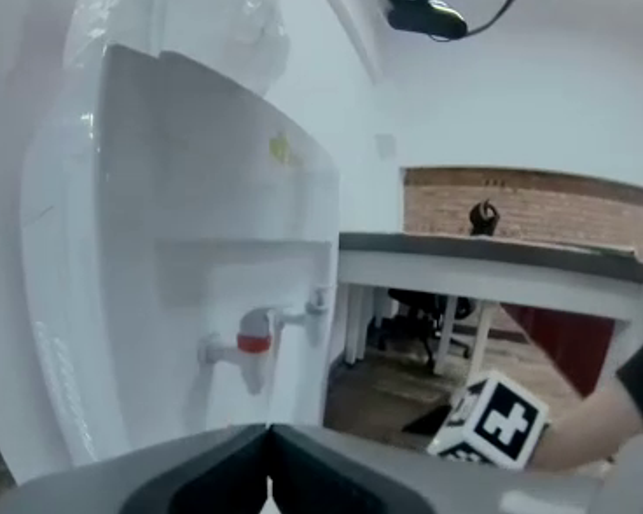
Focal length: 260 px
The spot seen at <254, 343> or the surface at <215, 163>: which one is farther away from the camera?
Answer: The spot seen at <254, 343>
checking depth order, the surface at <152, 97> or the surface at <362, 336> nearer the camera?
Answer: The surface at <152, 97>
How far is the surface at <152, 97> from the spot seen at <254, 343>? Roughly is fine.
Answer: ~0.15 meters
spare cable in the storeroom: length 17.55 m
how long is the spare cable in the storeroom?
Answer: 17.55 m
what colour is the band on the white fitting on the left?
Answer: Red, slightly orange
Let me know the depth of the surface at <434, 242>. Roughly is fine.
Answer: ~0.34 meters
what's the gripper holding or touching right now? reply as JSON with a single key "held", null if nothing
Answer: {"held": null}
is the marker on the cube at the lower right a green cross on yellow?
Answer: No, it's a white cross on black
